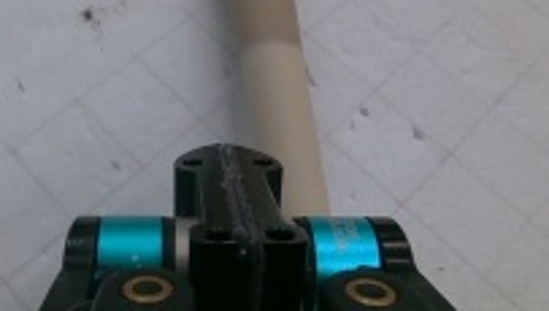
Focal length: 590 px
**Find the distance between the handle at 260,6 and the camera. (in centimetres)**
The handle at 260,6 sits about 15.3 cm away.

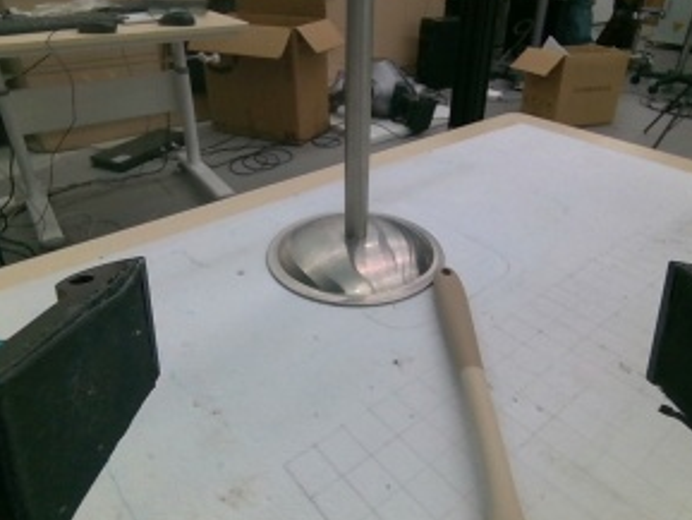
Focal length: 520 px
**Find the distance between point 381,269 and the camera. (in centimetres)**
Point 381,269 sits about 41.2 cm away.

